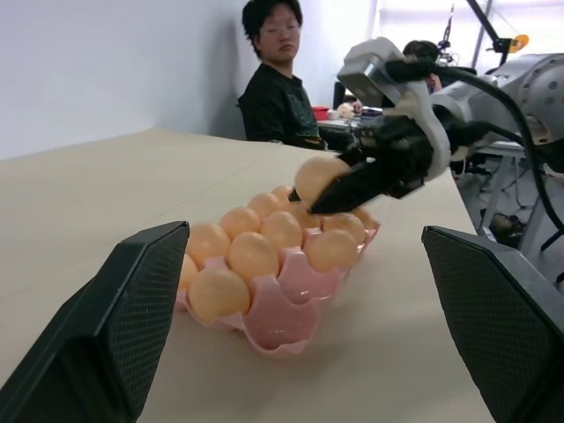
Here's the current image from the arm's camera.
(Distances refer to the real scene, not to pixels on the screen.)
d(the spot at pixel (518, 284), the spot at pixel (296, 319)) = 0.17m.
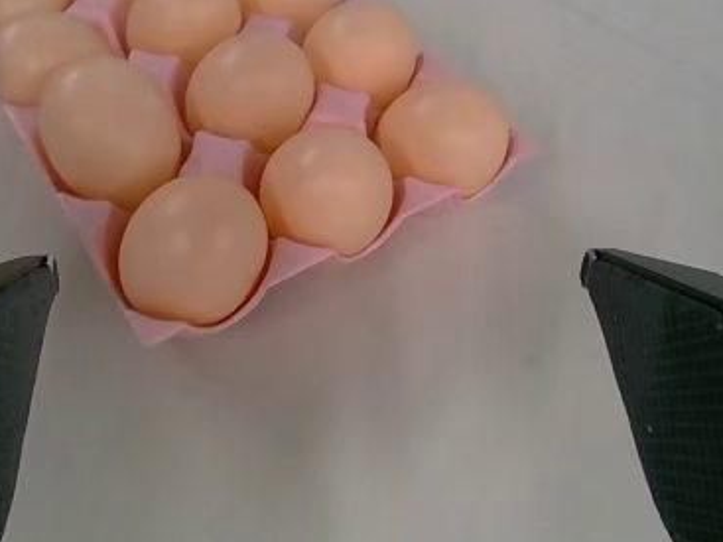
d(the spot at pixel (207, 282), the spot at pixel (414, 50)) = 0.12m.
